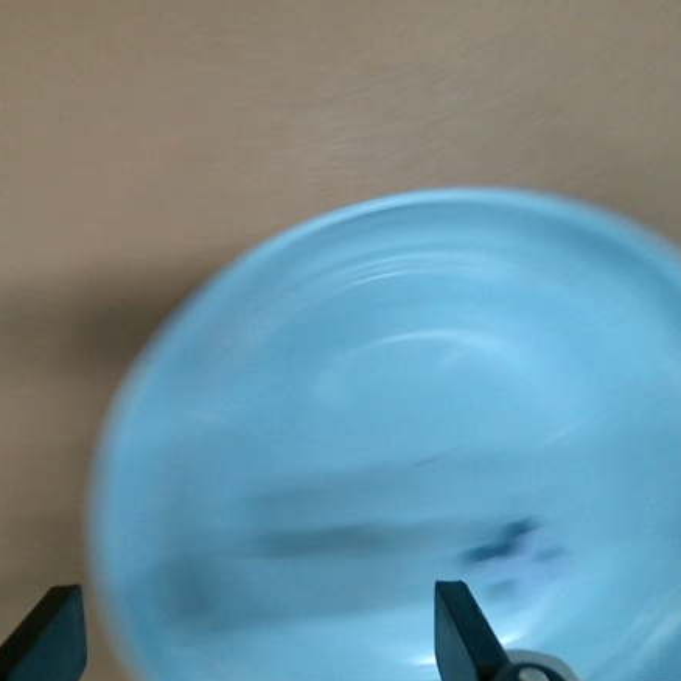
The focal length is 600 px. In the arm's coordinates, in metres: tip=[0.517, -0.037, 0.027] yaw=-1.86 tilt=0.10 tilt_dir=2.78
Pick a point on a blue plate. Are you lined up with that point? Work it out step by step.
Blue plate: at (420, 311)
Where the gripper would land: (264, 542)
Error right in the picture ~ 0.047 m
Error up in the picture ~ 0.073 m
Picture right, in the arm's axes = (cos(yaw), sin(yaw)) = (cos(-1.86), sin(-1.86)) = (-0.285, -0.958)
Picture up, in the arm's axes = (-sin(yaw), cos(yaw)) = (0.958, -0.285)
Move = error right * picture right + error up * picture up = 0.047 * (-0.285, -0.958) + 0.073 * (0.958, -0.285) = (0.057, -0.066) m
New position = tip + move = (0.517, -0.037) + (0.057, -0.066) = (0.574, -0.103) m
Distance to move = sqrt(0.057**2 + (-0.066)**2) = 0.087 m
Lined up (within 0.02 m)? 0.087 >= 0.02, so no
